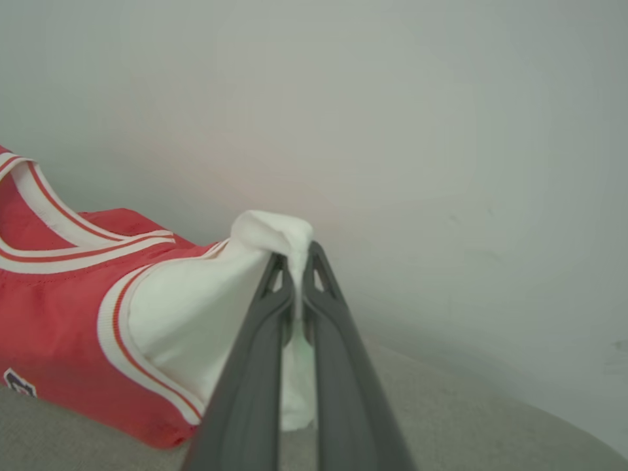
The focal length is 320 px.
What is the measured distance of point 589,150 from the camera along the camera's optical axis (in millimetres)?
308

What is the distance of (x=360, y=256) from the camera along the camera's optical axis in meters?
0.427

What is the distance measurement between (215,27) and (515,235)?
0.397m

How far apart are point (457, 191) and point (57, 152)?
0.568m

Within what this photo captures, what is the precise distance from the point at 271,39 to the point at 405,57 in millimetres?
134

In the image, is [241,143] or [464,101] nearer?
[464,101]

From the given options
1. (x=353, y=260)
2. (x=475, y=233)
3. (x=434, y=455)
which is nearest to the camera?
(x=434, y=455)

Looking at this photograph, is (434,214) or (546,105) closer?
(546,105)

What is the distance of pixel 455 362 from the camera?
48.3 cm

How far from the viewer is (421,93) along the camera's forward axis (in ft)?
1.038

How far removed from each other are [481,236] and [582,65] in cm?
18.3

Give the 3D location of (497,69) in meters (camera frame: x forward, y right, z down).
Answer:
(0.293, 0.167, -0.151)

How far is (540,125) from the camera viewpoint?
1.009ft

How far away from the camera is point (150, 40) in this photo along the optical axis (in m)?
0.345

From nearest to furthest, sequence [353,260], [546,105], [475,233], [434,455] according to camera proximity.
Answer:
[434,455], [546,105], [475,233], [353,260]

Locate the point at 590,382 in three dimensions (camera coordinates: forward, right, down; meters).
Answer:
(0.444, 0.381, 0.202)

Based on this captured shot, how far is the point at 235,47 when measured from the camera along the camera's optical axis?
0.330 meters

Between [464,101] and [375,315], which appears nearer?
[464,101]

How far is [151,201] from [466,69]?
43.2 centimetres

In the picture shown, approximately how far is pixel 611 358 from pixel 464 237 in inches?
10.48

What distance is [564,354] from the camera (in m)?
0.431

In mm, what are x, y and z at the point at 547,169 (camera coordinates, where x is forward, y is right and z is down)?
(325, 233, -66)

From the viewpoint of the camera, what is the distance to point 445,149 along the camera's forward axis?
0.337 metres
